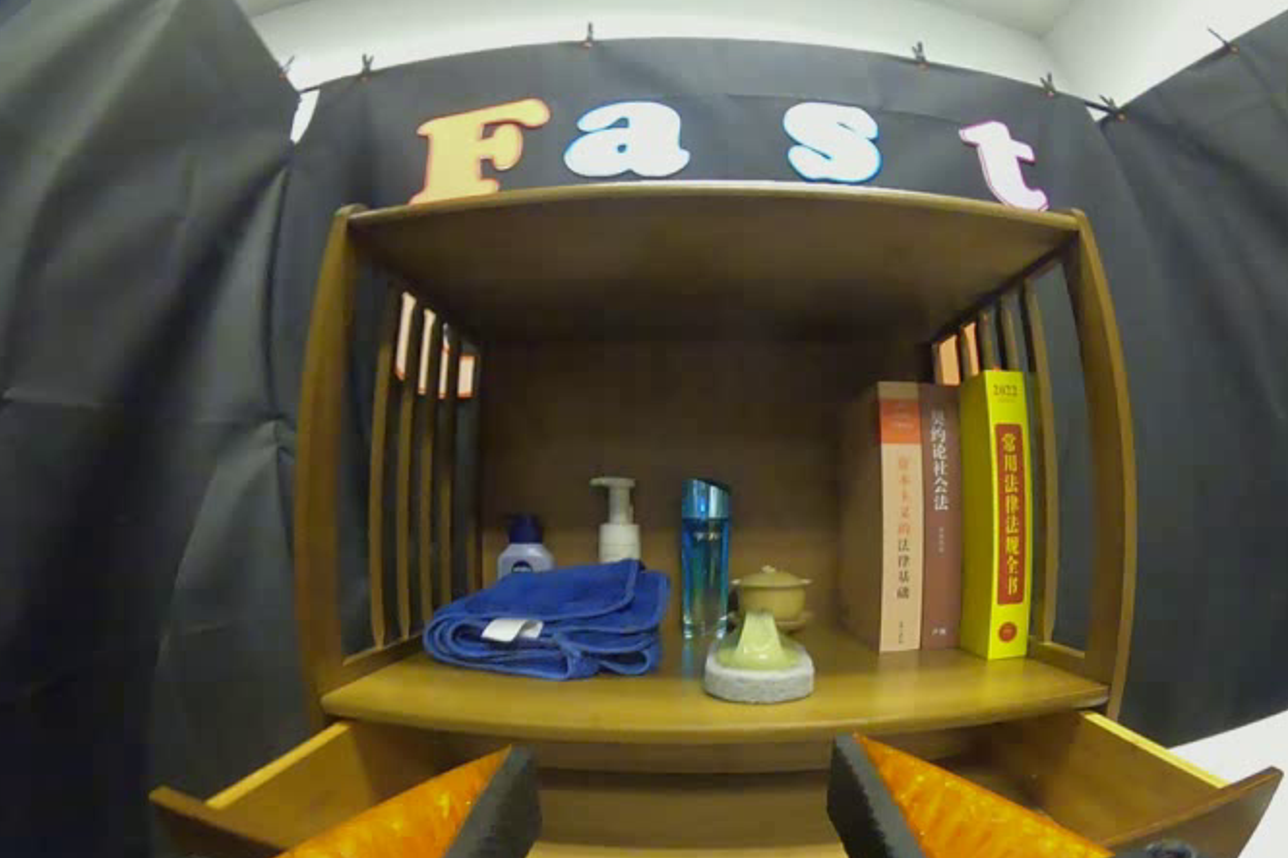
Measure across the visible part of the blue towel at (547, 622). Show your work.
Real size ≈ 20.8 cm
Endpoints: (425, 631), (661, 615)
Size in the image = √((661 − 425)² + (631 − 615)²) = 237 px
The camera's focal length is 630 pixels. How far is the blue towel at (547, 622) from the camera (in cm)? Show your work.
Distance = focal length × real size / size in the image = 630 × 20.8 / 237 = 55.3 cm
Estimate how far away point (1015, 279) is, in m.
0.523
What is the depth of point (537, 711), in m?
0.415
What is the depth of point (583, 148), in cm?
113.2
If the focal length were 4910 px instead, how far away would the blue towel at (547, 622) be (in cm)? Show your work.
Distance = focal length × real size / size in the image = 4910 × 20.8 / 237 = 430.9 cm
